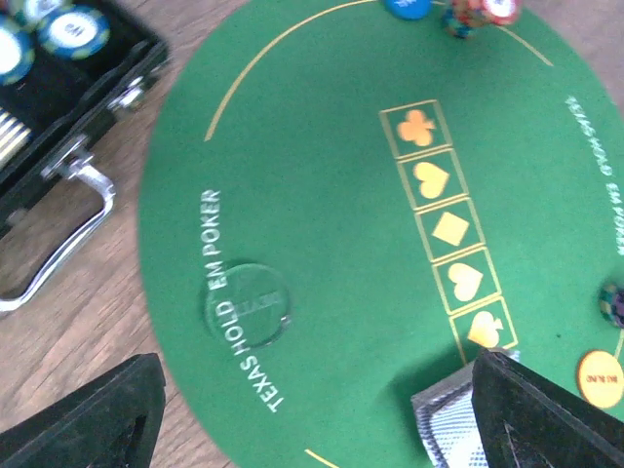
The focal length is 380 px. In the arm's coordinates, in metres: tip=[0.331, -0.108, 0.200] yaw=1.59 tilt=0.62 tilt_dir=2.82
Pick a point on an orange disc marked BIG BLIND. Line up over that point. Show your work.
Orange disc marked BIG BLIND: at (601, 375)
Going straight down, the gripper lands at: (258, 323)
Error right in the image ≈ 0.309 m
Error up in the image ≈ -0.057 m
Image right, in the arm's axes = (cos(yaw), sin(yaw)) = (cos(1.59), sin(1.59)) = (-0.019, 1.000)
Image up, in the arm's axes = (-sin(yaw), cos(yaw)) = (-1.000, -0.019)
Move = error right × image right + error up × image up = 0.309 × (-0.019, 1.000) + (-0.057) × (-1.000, -0.019) = (0.051, 0.310) m
New position = tip + move = (0.331, -0.108) + (0.051, 0.310) = (0.382, 0.202) m
Distance to move = √(0.051² + 0.310²) = 0.314 m
Already lined up (within 0.02 m)? 0.314 ≥ 0.02, so no
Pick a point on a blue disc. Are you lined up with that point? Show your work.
Blue disc: at (20, 67)
Going straight down, the gripper lands at: (258, 323)
Error right in the image ≈ -0.155 m
Error up in the image ≈ 0.165 m
Image right, in the arm's axes = (cos(yaw), sin(yaw)) = (cos(1.59), sin(1.59)) = (-0.019, 1.000)
Image up, in the arm's axes = (-sin(yaw), cos(yaw)) = (-1.000, -0.019)
Move = error right × image right + error up × image up = -0.155 × (-0.019, 1.000) + 0.165 × (-1.000, -0.019) = (-0.162, -0.158) m
New position = tip + move = (0.331, -0.108) + (-0.162, -0.158) = (0.169, -0.266) m
Distance to move = √((-0.162)² + (-0.158)²) = 0.226 m
Lined up (within 0.02 m)? 0.226 ≥ 0.02, so no
